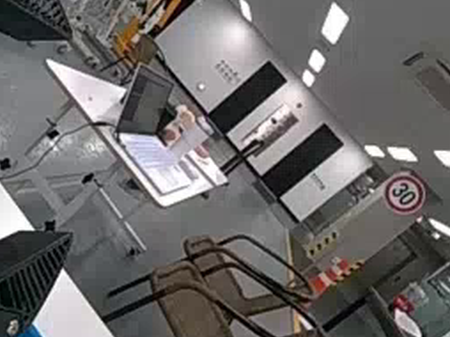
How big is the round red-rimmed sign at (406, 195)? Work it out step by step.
True span ≈ 44.8 cm
Opposite edges: (385, 195), (424, 195)
Span in the image = 424 − 385 = 39 px
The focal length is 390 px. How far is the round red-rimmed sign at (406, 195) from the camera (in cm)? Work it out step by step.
Distance = focal length × true span / span in the image = 390 × 44.8 / 39 = 448.0 cm
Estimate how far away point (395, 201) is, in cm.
448.5
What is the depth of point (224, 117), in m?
8.866
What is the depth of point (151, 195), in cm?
109.5
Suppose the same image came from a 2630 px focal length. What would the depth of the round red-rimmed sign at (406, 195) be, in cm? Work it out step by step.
Distance = focal length × true span / span in the image = 2630 × 44.8 / 39 = 3021.1 cm
